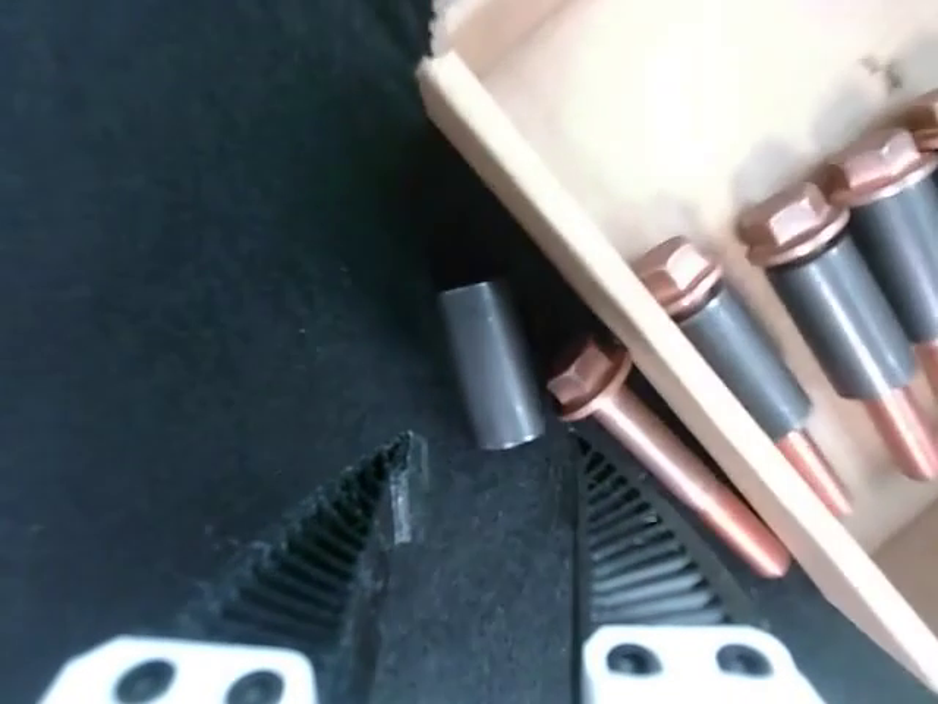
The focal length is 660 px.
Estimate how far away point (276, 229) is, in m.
0.15
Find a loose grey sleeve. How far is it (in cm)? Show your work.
Location: (490, 360)
Opposite edges: (470, 285), (515, 446)
Apparent size = √((515 − 470)² + (446 − 285)²) = 167 px
Actual size ≈ 3.5 cm
Depth = focal length × actual size / apparent size = 660 × 3.5 / 167 = 13.8 cm
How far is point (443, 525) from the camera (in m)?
0.16
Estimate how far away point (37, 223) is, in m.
0.14
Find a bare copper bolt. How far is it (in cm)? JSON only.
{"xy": [669, 478], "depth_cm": 15.3}
